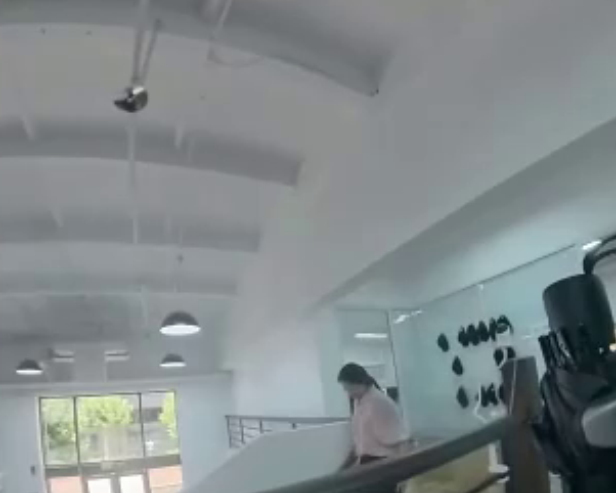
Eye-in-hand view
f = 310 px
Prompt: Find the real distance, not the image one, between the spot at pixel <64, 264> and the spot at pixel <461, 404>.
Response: 6.03 m

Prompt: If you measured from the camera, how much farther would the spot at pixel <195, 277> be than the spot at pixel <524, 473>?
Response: 4.48 m

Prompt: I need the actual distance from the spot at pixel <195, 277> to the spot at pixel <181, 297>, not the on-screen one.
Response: 0.64 m

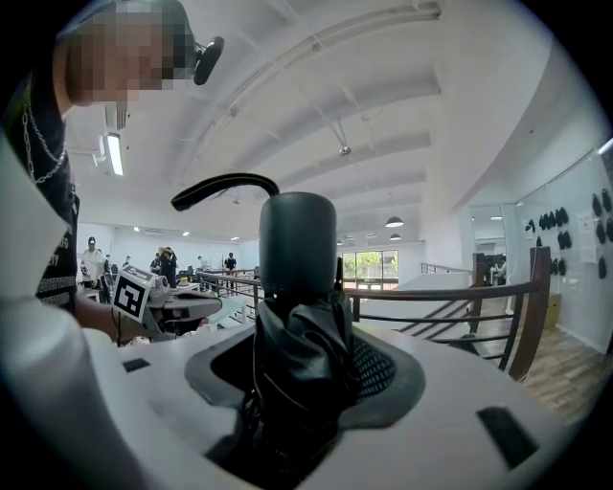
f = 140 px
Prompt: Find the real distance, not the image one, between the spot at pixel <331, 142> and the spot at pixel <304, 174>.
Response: 1.34 m

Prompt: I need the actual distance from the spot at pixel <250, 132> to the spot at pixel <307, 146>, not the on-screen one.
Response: 1.23 m

